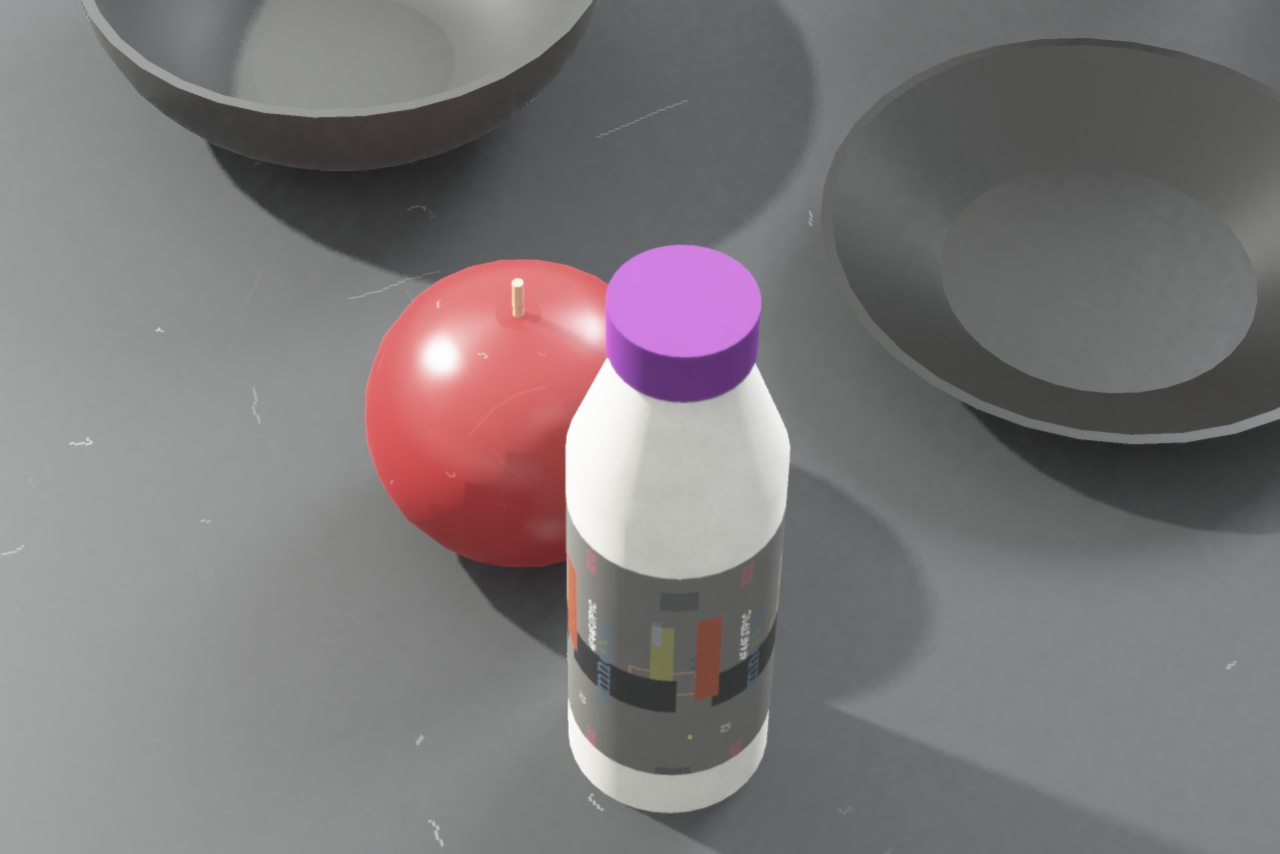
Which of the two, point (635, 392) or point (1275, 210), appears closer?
point (635, 392)

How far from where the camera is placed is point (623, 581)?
1.894 ft

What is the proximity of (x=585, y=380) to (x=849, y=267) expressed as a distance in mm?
111

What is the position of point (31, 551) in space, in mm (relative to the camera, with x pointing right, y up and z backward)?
(-147, -30, -683)

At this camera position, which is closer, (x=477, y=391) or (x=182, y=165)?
(x=477, y=391)

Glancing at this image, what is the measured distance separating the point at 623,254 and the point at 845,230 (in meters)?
0.062

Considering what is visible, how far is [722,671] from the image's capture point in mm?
600

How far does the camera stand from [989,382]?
0.706 metres

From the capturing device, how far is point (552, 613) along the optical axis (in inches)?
26.50

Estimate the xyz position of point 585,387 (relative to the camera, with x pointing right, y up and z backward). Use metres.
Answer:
(-0.012, 0.009, -0.638)

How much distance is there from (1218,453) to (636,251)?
6.38 inches

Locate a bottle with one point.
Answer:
(674, 537)

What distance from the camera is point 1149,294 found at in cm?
74.0

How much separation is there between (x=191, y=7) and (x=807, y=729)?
0.957 feet

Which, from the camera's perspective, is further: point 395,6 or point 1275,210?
point 395,6

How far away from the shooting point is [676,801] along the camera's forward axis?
0.633 meters

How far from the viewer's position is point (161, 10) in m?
0.791

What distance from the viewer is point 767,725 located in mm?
643
